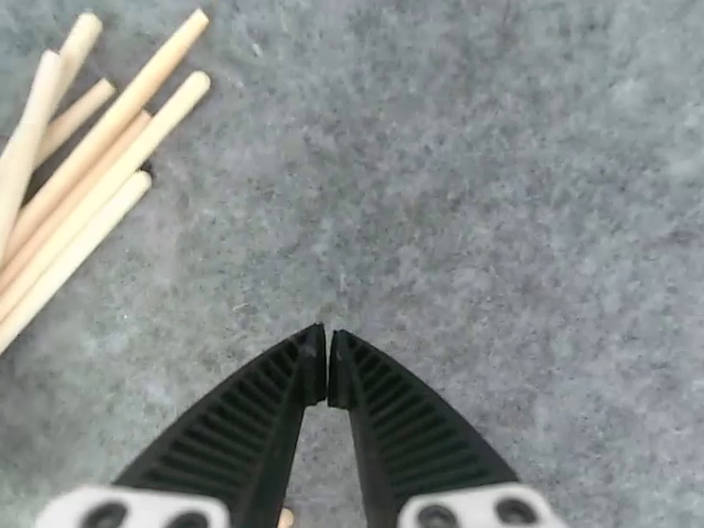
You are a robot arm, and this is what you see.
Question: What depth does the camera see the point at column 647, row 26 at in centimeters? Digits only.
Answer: 12.4

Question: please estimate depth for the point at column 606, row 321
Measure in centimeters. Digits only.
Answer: 13.7

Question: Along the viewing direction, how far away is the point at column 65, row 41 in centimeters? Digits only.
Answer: 13.6

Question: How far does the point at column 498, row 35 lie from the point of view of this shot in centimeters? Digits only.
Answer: 12.7

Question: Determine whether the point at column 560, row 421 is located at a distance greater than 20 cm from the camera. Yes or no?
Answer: no

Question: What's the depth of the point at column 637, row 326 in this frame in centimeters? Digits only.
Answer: 13.6

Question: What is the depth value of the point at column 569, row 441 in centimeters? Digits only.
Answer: 14.3

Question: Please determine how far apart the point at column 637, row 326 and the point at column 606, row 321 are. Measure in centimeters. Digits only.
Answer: 0.8

